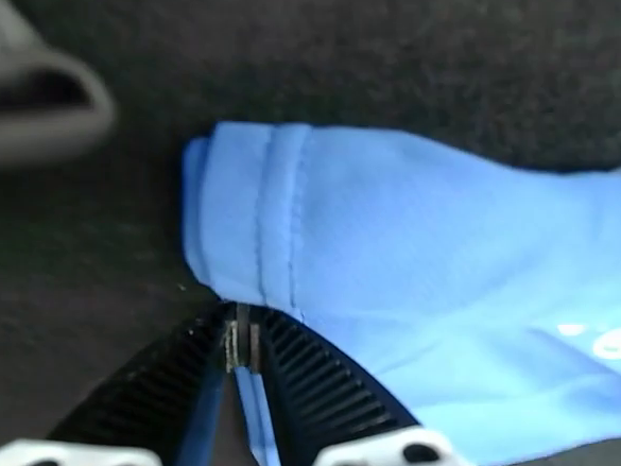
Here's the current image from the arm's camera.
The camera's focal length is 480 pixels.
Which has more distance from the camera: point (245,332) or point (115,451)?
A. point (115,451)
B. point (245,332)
B. point (245,332)
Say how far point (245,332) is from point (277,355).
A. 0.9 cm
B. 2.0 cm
B. 2.0 cm
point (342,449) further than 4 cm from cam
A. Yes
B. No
A. Yes
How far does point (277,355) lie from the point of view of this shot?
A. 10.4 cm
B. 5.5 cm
A. 10.4 cm
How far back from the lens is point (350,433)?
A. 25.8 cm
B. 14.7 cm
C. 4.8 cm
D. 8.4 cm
D. 8.4 cm
